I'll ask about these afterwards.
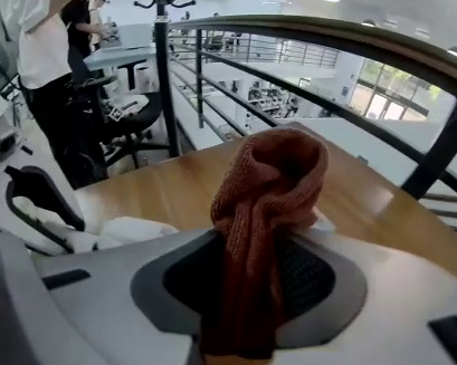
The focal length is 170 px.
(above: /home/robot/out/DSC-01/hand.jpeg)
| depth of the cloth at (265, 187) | 10.1 cm |
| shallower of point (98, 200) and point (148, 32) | point (98, 200) |
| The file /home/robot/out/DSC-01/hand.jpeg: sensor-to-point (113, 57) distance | 103.2 cm |
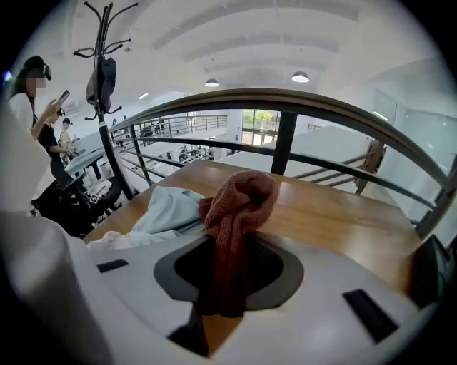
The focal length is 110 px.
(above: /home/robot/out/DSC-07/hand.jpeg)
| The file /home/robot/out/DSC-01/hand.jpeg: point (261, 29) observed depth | 46.2 cm |
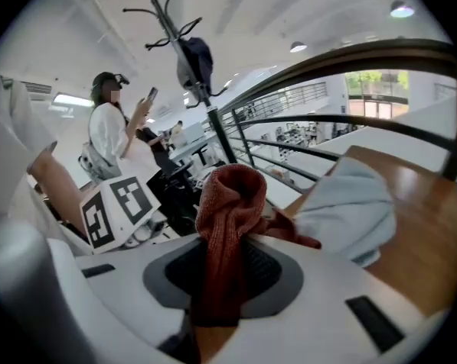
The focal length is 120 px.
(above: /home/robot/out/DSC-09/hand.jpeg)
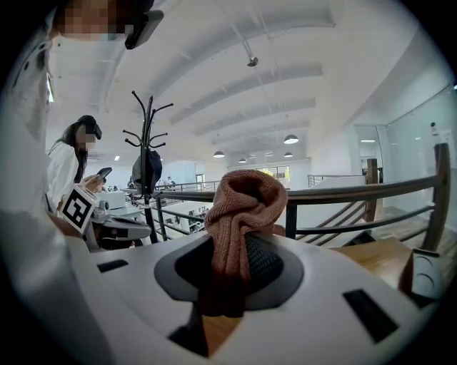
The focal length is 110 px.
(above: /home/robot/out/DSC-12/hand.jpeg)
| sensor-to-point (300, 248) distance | 6.0 cm |
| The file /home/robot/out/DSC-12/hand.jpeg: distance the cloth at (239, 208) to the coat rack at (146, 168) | 73.0 cm |
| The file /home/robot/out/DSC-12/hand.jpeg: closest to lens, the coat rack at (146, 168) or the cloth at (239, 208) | the cloth |
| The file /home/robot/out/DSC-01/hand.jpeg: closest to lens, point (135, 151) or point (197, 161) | point (197, 161) |
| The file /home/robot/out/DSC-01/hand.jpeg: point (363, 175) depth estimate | 28.8 cm |
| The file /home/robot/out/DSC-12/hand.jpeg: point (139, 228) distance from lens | 18.3 cm |
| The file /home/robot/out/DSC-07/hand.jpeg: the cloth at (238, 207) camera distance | 9.8 cm |
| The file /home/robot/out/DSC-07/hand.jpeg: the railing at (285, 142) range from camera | 37.2 cm |
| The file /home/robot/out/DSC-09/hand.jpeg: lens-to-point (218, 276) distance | 7.9 cm |
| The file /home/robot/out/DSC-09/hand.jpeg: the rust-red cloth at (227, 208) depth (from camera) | 9.8 cm |
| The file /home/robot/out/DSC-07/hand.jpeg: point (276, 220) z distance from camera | 21.0 cm |
